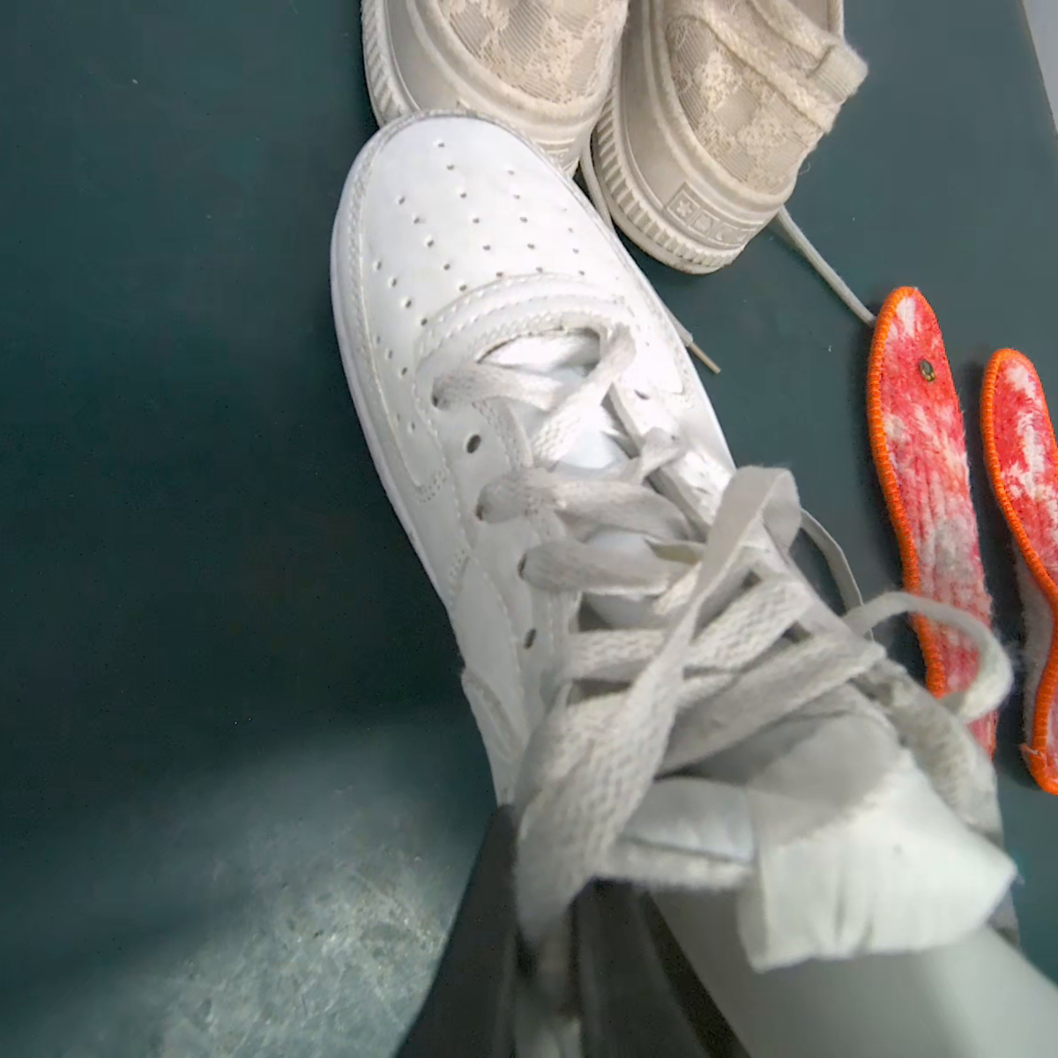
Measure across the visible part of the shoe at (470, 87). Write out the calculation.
True size ≈ 7.7 cm
Opposite edges: (368, 87), (610, 87)
Size in pixels = 610 - 368 = 242 px
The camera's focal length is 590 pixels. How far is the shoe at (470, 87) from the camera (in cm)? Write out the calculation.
Depth = focal length · true size / size in pixels = 590 · 7.7 / 242 = 18.8 cm
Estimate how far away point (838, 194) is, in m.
0.31
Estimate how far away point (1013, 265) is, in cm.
39.2
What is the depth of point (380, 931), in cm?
16.1
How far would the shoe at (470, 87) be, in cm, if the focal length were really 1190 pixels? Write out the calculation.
Depth = focal length · true size / size in pixels = 1190 · 7.7 / 242 = 37.9 cm
